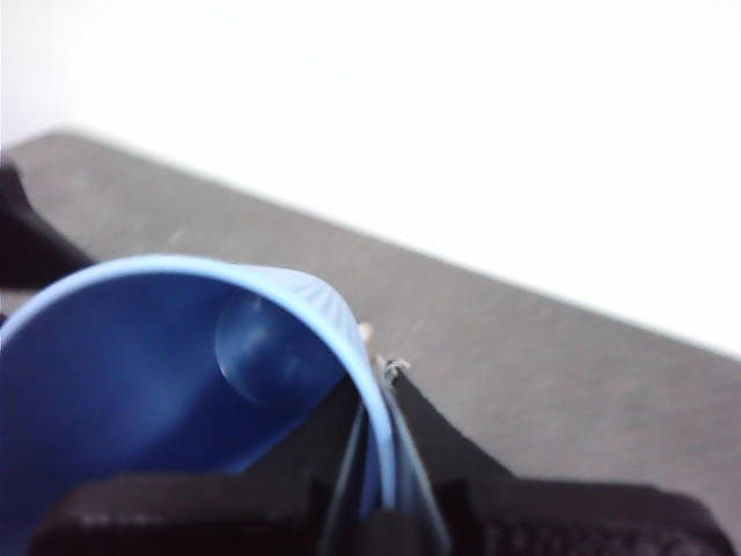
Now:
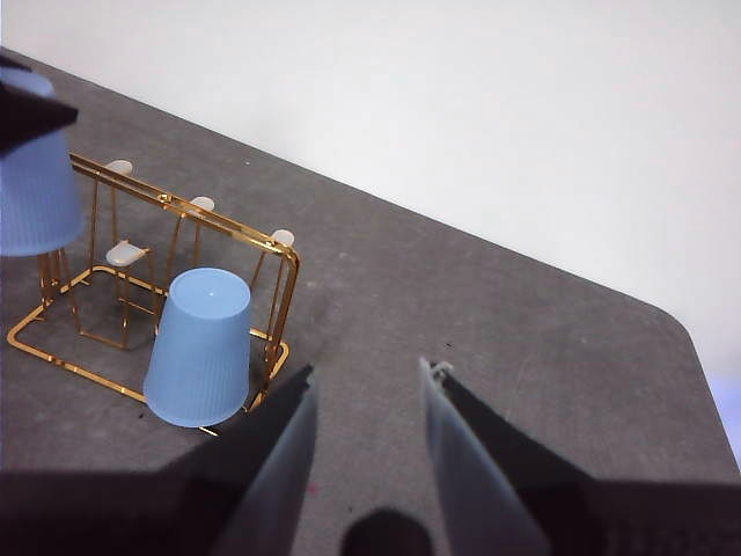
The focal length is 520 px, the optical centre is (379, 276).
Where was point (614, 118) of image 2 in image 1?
[678, 183]
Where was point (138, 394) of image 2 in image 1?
hidden
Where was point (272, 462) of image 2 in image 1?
on the gripper
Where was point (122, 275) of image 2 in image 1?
hidden
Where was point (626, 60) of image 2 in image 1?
[685, 131]
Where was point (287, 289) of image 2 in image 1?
hidden
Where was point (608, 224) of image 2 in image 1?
[683, 281]
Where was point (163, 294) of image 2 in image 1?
hidden
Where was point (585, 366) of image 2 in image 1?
[661, 430]
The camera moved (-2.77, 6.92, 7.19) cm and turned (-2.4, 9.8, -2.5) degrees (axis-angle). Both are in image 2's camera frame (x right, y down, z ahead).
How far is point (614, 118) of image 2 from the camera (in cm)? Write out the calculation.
Match in image 1: (678, 183)
Lens distortion: small
With the camera's turn undone = (678, 183) rotated by (2.4, -9.8, 2.5) degrees = (575, 179)
Parallax in y = 179 - 118 = 61 px
Pixels from centre = 179 - 276 = -97 px
Depth = (focal length * move down - pixels from centre * move ahead) / parallax = (520 * 6.92 - (-97) * 7.19) / 61 = (3598.4 - (-697.43)) / 61 = 4295.83 / 61 = 70.4 cm
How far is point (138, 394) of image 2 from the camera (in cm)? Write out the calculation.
Match in image 1: hidden, so can't triangulate
Depth by eye: about 45.7 cm
